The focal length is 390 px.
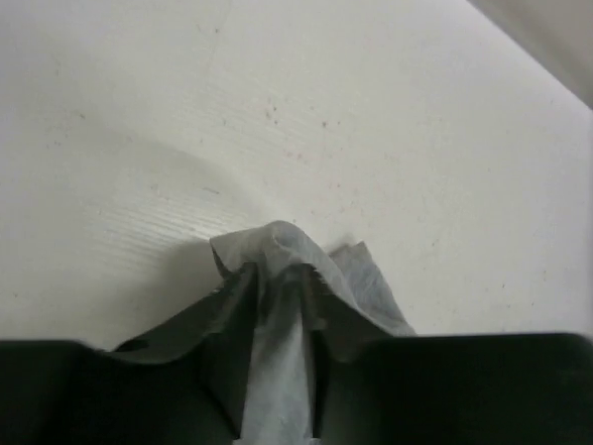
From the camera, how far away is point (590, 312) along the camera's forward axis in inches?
18.03

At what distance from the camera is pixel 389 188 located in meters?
0.30

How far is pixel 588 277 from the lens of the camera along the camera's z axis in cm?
46.4

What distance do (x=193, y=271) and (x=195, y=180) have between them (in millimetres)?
52

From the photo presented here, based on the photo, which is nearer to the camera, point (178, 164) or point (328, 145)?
point (178, 164)

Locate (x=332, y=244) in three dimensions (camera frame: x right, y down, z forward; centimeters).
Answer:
(2.4, 1.5, 27.0)

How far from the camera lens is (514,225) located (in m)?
0.39

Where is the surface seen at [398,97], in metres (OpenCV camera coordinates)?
(0.084, -0.102, 0.323)

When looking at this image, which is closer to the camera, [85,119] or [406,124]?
[85,119]

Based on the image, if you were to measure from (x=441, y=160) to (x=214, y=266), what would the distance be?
224 millimetres

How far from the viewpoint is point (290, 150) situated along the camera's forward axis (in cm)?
26.1

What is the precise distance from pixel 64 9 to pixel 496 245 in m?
0.38

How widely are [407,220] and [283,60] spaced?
0.15 m

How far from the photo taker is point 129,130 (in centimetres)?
20.8

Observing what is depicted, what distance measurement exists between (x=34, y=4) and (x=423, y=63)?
0.29 m

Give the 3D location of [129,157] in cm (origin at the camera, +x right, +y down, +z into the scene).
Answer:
(-8.8, -3.4, 20.6)

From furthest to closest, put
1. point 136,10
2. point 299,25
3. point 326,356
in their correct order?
point 299,25
point 136,10
point 326,356

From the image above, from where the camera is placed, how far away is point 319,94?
279mm

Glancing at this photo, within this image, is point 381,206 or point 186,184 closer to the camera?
point 186,184

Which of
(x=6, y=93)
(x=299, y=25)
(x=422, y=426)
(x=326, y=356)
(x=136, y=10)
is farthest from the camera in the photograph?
(x=299, y=25)

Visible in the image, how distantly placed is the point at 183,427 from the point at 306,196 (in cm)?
20.9

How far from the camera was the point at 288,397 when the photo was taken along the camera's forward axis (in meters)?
0.21

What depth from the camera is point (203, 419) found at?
0.07 metres
